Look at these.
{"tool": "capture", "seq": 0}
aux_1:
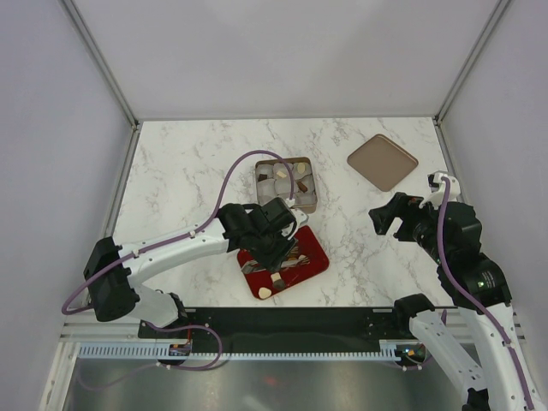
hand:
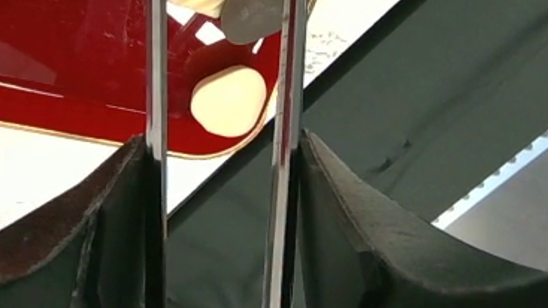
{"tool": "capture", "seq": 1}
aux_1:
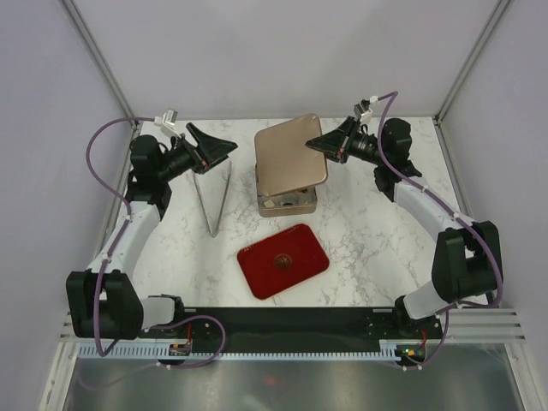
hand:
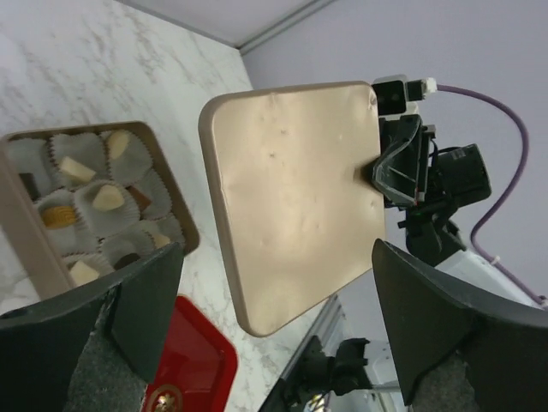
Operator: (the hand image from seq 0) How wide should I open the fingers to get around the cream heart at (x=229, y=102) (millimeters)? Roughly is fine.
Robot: 33mm
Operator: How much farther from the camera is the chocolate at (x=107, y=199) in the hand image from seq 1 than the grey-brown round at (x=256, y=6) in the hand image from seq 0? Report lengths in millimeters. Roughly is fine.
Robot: 157mm
